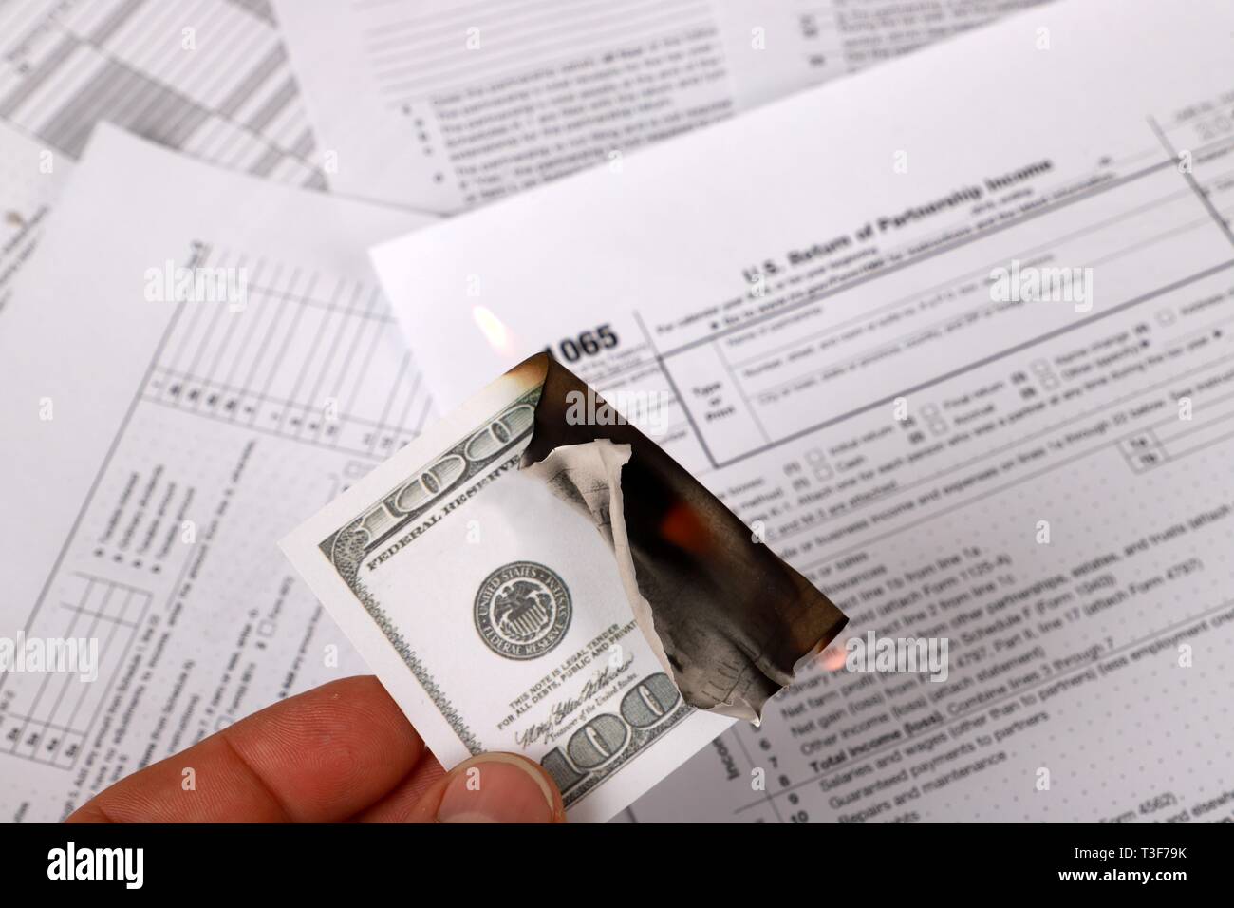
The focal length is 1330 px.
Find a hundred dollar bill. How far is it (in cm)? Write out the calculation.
Pixel: (558, 593)
Endpoints: (331, 504), (785, 682)
Size in pixels = √((785 − 331)² + (682 − 504)²) = 488 px
True size ≈ 8.3 cm
Depth = focal length × true size ÷ size in pixels = 1330 × 8.3 ÷ 488 = 22.6 cm
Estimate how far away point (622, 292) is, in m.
0.285
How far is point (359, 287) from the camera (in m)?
0.290
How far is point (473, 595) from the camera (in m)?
0.226
